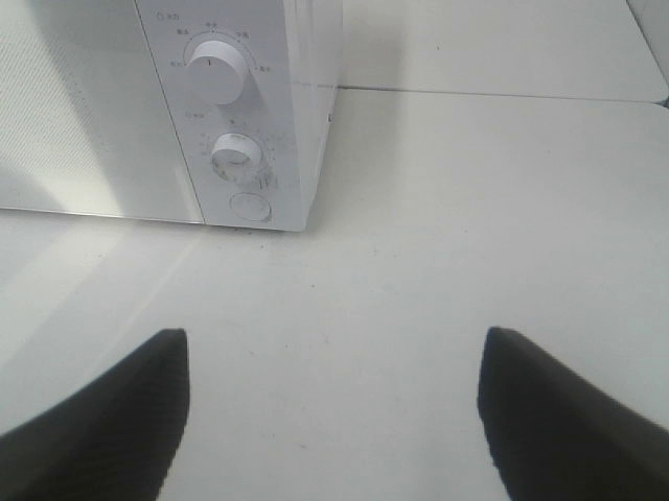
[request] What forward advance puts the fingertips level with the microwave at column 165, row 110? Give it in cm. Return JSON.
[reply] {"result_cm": 28.7}
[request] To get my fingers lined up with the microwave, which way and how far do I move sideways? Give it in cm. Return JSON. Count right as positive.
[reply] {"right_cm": -11.6}
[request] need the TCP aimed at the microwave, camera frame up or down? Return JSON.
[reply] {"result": "up"}
